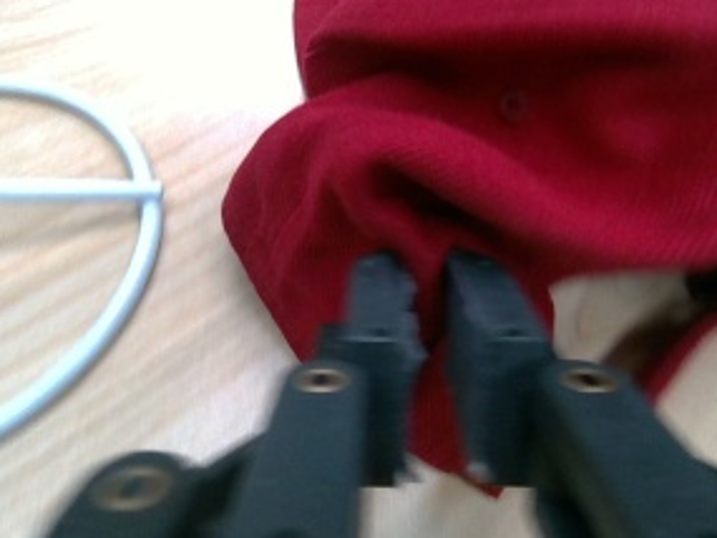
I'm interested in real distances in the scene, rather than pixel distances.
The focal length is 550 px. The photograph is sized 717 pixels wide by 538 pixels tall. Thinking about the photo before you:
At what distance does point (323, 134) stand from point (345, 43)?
0.020m

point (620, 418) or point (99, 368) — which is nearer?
point (620, 418)

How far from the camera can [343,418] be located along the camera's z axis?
0.208ft

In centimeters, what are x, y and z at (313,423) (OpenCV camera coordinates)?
(-0.5, 1.8, 6.3)

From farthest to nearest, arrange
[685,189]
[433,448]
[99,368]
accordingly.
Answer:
1. [99,368]
2. [433,448]
3. [685,189]

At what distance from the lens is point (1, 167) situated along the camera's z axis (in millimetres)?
172

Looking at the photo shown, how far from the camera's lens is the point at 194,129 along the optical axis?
0.184 m

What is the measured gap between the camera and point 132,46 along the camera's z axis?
20.7cm

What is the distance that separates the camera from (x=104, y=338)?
13.8 centimetres

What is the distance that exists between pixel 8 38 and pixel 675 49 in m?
0.226

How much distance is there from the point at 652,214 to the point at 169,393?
0.369 ft

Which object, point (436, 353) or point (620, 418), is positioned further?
point (436, 353)

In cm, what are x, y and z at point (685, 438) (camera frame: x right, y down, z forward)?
(8.0, 4.2, 13.2)

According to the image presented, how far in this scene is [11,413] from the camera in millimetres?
127

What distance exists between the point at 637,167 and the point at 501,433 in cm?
5.2

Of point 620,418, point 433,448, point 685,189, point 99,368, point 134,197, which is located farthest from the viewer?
point 134,197

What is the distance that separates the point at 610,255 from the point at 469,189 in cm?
2.6

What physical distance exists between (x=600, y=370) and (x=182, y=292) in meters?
0.113

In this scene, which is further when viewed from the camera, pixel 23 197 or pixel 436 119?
pixel 23 197

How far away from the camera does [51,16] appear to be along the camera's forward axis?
215 mm

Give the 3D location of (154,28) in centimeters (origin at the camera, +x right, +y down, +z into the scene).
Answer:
(-8.0, -9.4, 21.3)

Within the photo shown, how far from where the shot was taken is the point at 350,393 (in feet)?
0.222

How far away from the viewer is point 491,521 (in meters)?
0.121
